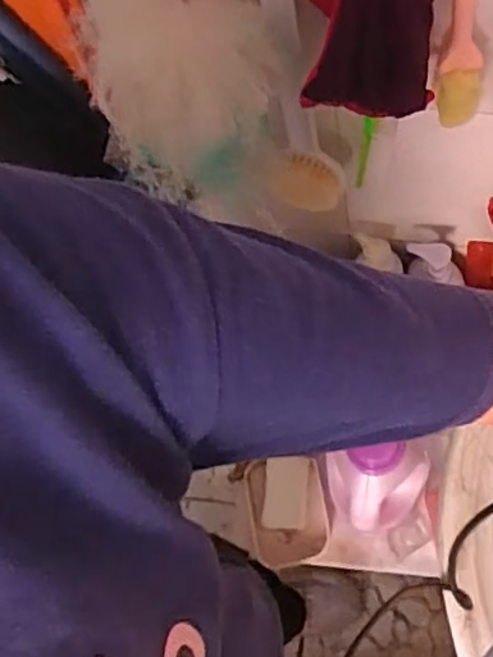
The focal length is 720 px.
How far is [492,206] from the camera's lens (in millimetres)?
713

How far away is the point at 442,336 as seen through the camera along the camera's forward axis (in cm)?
29.9

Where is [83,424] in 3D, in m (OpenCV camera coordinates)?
(-0.045, 0.025, 0.224)

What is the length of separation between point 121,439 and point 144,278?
0.165 feet

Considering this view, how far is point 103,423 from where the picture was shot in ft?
0.75

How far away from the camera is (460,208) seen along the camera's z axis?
0.73 m

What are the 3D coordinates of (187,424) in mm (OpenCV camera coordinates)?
(-19, 31, 266)

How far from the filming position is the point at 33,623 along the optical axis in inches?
9.05

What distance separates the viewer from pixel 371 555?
0.94 m

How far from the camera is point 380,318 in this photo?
0.936 feet

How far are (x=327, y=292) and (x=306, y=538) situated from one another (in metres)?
0.72

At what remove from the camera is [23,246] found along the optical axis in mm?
202

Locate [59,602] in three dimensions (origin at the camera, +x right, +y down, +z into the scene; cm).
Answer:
(-5.1, 7.6, 23.6)

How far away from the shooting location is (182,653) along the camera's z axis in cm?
30.8
